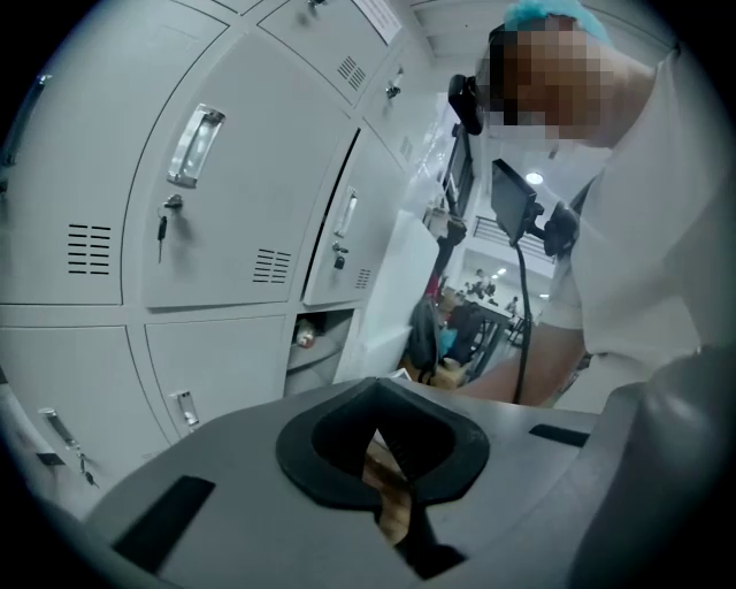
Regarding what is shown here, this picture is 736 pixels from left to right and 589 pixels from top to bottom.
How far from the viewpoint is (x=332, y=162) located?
0.963 feet

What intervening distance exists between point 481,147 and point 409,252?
448.6cm

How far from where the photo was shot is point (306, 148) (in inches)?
9.37

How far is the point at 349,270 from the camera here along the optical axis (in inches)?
18.16

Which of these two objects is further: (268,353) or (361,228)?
(361,228)

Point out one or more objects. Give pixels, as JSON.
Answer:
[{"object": "closed lockers", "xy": [219, 194]}]

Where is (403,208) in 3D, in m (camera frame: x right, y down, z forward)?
(0.116, -0.309, 0.589)

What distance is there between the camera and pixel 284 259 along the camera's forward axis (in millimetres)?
309

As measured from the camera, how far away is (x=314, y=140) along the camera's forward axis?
24.0cm

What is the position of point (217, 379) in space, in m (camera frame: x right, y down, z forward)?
(-0.308, 0.173, 0.262)

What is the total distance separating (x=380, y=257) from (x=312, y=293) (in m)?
0.289

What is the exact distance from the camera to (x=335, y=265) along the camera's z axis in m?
0.376

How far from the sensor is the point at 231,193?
185mm

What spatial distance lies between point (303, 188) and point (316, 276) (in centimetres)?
18.0

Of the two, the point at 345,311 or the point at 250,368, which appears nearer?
the point at 250,368

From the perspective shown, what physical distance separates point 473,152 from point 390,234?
4528 mm

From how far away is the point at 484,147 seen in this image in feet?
9.360

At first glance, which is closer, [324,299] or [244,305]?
[244,305]
